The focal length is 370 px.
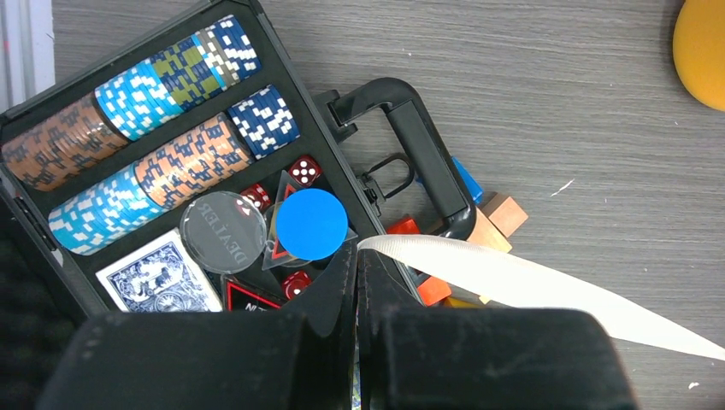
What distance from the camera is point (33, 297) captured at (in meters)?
0.250

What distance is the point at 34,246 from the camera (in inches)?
9.93

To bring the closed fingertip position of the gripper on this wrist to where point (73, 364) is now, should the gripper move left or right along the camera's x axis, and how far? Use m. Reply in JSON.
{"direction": "left", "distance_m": 0.022}

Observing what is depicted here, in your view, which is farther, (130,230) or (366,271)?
(130,230)

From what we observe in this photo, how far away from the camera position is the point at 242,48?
0.233 m

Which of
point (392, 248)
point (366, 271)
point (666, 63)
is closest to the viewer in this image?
point (366, 271)

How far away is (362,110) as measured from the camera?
263 mm

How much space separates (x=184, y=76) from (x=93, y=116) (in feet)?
0.207

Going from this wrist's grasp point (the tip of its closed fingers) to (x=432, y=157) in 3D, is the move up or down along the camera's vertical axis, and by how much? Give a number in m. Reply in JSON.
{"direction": "up", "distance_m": 0.053}

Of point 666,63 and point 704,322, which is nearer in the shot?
point 666,63

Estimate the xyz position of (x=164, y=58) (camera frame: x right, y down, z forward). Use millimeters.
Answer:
(-125, -93, 232)

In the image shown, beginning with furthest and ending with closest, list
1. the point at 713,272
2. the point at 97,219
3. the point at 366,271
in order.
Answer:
the point at 713,272, the point at 97,219, the point at 366,271

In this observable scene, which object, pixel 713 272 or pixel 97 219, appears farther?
pixel 713 272

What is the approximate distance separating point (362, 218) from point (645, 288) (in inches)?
11.10

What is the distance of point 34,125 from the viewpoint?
247 mm

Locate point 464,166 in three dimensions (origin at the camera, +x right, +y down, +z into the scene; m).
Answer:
(0.088, -0.034, 0.317)

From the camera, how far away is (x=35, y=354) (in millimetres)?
242

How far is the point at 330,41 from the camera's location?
29.8cm

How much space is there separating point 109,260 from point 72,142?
8.3 centimetres

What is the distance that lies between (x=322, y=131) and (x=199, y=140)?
3.16 inches

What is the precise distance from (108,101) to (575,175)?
0.362 m

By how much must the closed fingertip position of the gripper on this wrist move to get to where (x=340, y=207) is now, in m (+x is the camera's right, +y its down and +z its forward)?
(-0.012, -0.017, 0.112)

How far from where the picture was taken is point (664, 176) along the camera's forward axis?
32.7cm

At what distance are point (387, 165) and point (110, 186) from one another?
0.200 metres

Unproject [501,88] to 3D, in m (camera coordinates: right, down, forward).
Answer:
(0.117, -0.099, 0.310)

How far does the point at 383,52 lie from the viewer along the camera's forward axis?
0.988ft

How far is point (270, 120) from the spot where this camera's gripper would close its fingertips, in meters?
0.128
